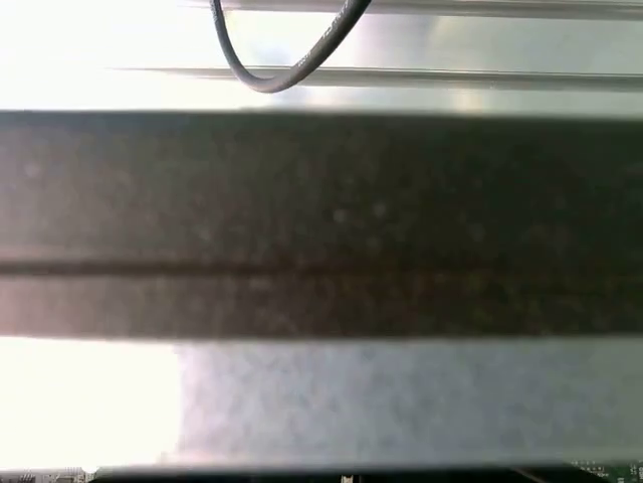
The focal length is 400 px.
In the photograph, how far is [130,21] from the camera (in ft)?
0.679

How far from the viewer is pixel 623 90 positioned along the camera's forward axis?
220 mm

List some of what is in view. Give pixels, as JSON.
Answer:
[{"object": "black cable", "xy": [308, 65]}, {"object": "dark band", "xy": [322, 221]}]

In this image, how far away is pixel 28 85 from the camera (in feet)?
0.685

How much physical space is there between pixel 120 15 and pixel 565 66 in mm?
241

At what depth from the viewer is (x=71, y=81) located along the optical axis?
0.689 feet

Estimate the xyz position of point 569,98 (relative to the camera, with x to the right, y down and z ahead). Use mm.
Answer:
(140, -84, 220)

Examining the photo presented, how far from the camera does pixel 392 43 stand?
21.4 centimetres

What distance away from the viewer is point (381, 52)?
0.214 metres

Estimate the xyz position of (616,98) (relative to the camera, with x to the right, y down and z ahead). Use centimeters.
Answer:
(16.6, -8.4, 22.0)

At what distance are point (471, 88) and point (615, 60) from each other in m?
0.080

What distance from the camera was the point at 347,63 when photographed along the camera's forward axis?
0.214 meters

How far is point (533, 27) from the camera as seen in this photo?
216 mm

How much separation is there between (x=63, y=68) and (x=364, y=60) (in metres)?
0.160

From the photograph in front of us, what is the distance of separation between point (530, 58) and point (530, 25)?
1.9 cm
